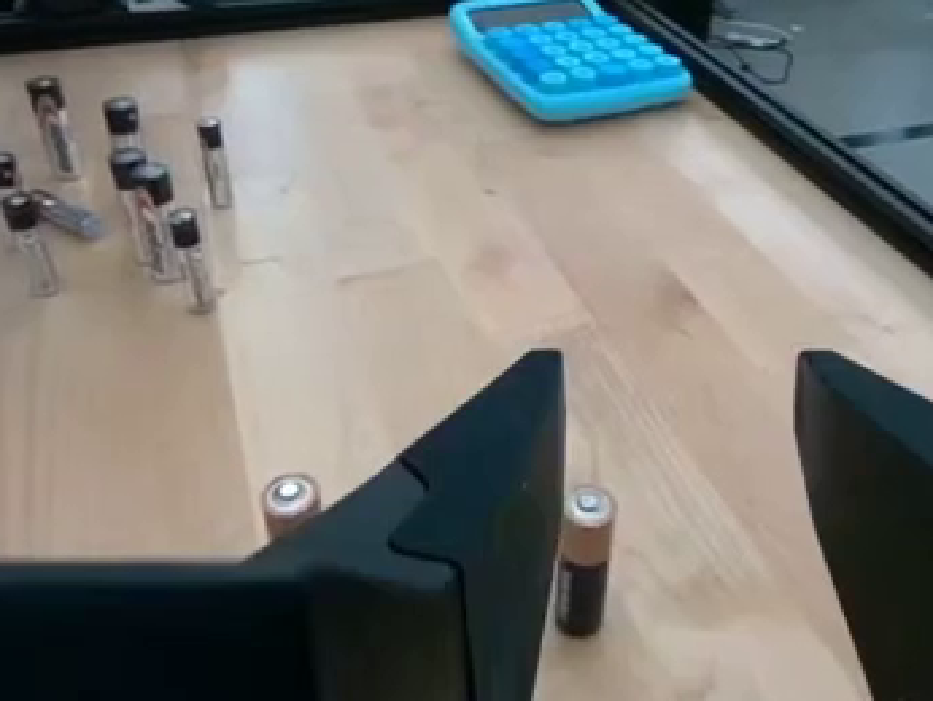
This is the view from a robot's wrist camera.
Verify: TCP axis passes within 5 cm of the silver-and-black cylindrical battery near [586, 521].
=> no
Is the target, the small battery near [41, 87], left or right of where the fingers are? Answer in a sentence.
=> Relative to the gripper, the small battery near [41, 87] is on the left.
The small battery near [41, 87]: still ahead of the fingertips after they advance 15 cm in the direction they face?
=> yes
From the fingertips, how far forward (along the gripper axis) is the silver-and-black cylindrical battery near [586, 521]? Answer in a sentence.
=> Only counting the approach direction, the silver-and-black cylindrical battery near [586, 521] is forward of the fingertip plane by 8.2 cm.
